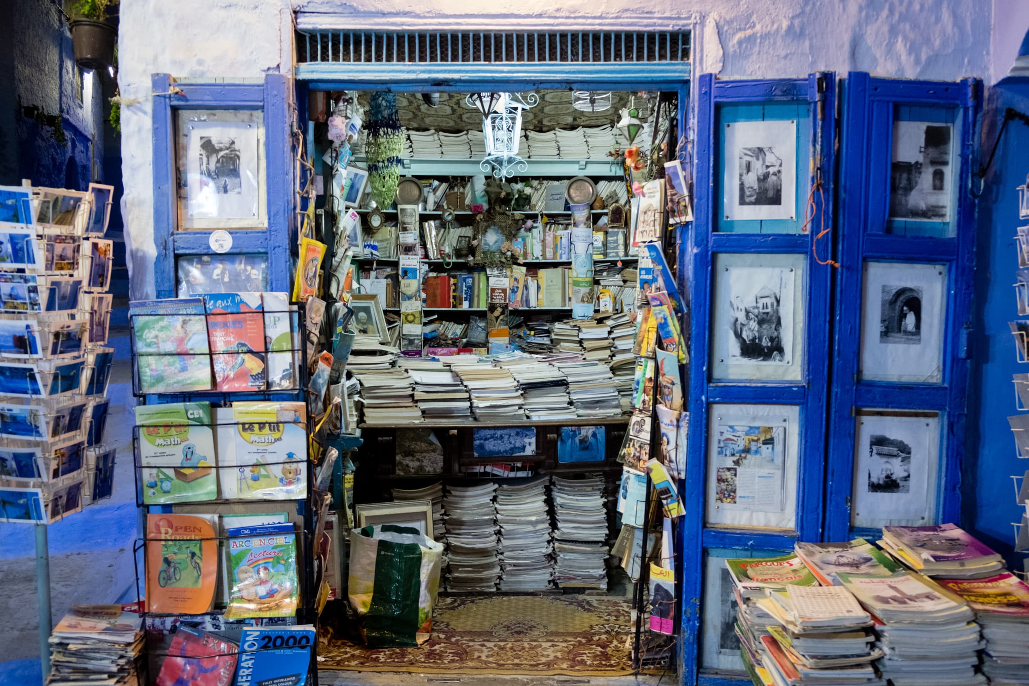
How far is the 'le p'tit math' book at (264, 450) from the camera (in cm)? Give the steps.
Opposite edges: (269, 401), (269, 499)
Real span ≈ 36.9 cm
Apparent span = 499 - 401 = 98 px
Focal length ≈ 700 px
Distance from the camera = focal length * real span / apparent span = 700 * 36.9 / 98 = 263.6 cm
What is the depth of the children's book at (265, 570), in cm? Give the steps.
Opposite edges: (260, 525), (260, 617)
Real span ≈ 34.7 cm
Apparent span = 617 - 525 = 92 px
Distance from the camera = focal length * real span / apparent span = 700 * 34.7 / 92 = 264.0 cm
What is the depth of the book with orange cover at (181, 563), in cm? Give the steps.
Opposite edges: (178, 514), (178, 613)
Real span ≈ 37.4 cm
Apparent span = 613 - 514 = 99 px
Distance from the camera = focal length * real span / apparent span = 700 * 37.4 / 99 = 264.4 cm
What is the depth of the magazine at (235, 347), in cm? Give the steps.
Opposite edges: (232, 292), (241, 391)
Real span ≈ 36.5 cm
Apparent span = sqrt((241 - 232)^2 + (391 - 292)^2) = 99 px
Distance from the camera = focal length * real span / apparent span = 700 * 36.5 / 99 = 258.1 cm
